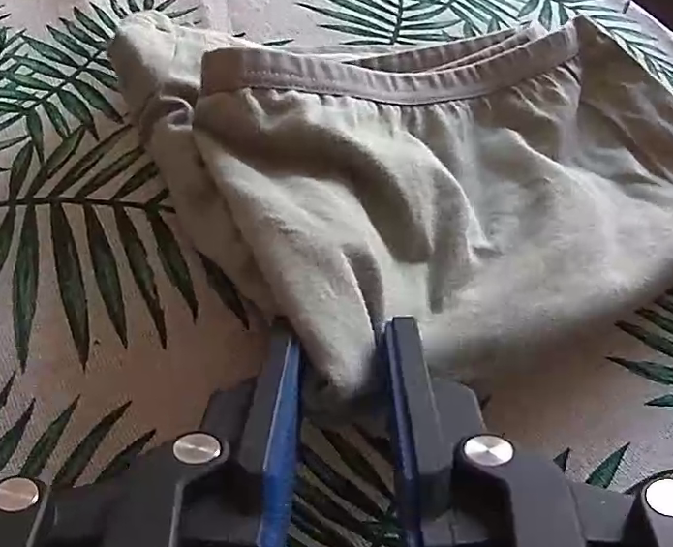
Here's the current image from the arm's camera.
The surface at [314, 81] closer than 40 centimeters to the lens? Yes.
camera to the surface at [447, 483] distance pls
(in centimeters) 7.9 centimeters.
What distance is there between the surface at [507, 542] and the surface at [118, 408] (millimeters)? 106 millimeters.
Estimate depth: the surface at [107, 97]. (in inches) 7.8 inches.
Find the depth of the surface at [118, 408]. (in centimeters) 14.2 centimeters.
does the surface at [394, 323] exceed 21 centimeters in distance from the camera No.
